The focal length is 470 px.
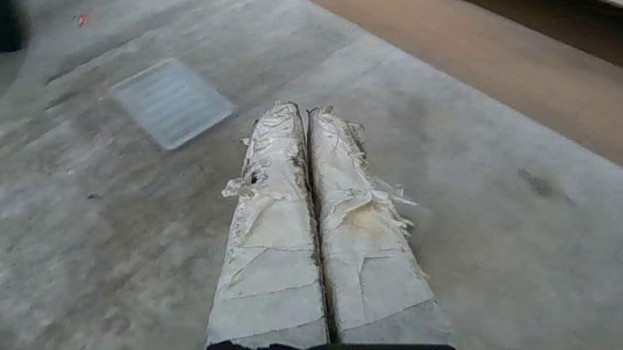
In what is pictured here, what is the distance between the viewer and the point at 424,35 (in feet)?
4.071

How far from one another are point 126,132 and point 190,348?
50.3cm

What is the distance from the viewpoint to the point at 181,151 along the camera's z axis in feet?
3.148

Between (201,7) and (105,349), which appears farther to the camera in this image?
(201,7)

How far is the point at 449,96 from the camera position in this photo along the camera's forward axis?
108.4 centimetres

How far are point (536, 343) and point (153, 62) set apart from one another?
0.993 meters

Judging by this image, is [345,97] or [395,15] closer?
[345,97]

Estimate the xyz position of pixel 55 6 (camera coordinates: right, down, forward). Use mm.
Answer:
(-771, -507, 1316)

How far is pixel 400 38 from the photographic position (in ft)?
4.040

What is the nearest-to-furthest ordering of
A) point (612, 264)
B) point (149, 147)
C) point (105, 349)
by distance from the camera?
point (105, 349) → point (612, 264) → point (149, 147)

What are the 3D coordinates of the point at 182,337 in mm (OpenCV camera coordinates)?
(-202, 252, 724)

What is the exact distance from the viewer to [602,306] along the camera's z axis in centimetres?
78.1

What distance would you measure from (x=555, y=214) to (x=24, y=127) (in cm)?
110.4

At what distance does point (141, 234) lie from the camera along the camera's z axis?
2.736 feet

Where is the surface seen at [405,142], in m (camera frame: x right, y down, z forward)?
(0.189, -0.067, 0.988)

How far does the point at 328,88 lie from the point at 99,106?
536 mm

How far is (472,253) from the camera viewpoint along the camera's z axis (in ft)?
2.730

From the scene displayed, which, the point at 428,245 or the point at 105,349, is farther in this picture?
the point at 428,245

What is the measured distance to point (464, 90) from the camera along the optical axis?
43.27 inches

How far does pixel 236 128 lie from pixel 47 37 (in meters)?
0.671

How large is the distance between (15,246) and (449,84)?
0.968m

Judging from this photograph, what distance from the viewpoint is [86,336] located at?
28.24 inches

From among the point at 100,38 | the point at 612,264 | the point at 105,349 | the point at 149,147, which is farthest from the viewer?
the point at 100,38
